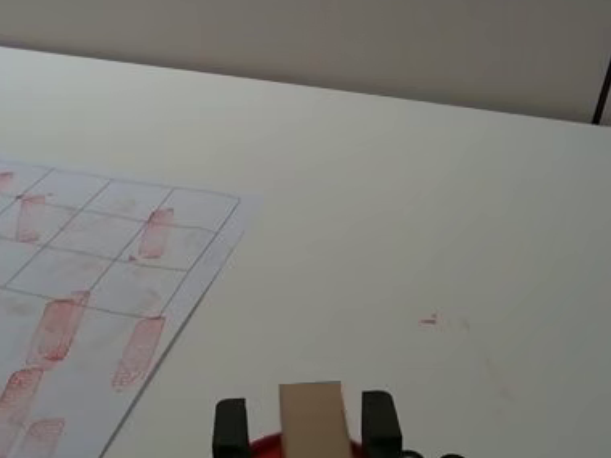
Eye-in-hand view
Measured in 3D, the distance from pixel 168,293 to pixel 143,290 is 11 millimetres.
Measured in 3D, the distance from pixel 208,90 to pixel 417,212 is 191 millimetres.
Measured in 3D, the distance from pixel 172,434 to pixel 245,193 is 157 millimetres.
Judging by eye, pixel 208,90 is 447 millimetres from the camera.
Along the camera's viewing axis, pixel 417,212 is 336 millimetres out.
The distance from the camera to pixel 224,180 is 357 millimetres.
In camera coordinates, pixel 245,193 has a depth of 347 millimetres.
